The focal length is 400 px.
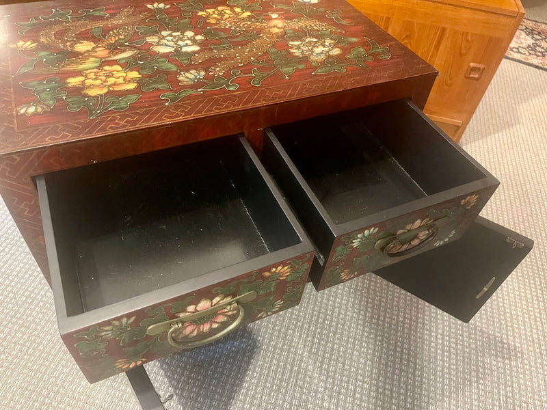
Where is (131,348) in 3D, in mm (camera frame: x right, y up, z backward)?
(-183, -186, -516)

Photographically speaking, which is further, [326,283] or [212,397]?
[212,397]

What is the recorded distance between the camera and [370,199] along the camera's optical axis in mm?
831

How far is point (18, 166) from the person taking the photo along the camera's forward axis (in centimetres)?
57

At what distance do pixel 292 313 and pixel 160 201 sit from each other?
46cm

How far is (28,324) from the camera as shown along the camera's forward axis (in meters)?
0.94

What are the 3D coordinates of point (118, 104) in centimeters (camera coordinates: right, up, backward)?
(-25, 16, -64)

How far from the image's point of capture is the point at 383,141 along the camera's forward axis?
3.04 feet

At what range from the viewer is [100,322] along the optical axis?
0.44 m

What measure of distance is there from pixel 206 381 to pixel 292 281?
0.46m

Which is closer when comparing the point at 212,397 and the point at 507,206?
the point at 212,397

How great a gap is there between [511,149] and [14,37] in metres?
1.64

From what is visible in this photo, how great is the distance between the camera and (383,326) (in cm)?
102

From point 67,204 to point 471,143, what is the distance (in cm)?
145

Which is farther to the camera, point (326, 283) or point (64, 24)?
point (64, 24)

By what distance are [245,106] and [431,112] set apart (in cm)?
94

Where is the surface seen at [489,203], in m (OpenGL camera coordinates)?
(0.74, 0.00, -1.36)

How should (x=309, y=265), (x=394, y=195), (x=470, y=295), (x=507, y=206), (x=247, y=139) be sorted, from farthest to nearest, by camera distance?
1. (x=507, y=206)
2. (x=470, y=295)
3. (x=394, y=195)
4. (x=247, y=139)
5. (x=309, y=265)

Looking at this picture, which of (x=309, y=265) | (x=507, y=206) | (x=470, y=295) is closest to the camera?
(x=309, y=265)

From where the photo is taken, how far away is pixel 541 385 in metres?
0.95

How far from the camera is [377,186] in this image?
85 cm

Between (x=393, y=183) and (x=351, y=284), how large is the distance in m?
0.37

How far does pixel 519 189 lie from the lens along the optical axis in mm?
1418
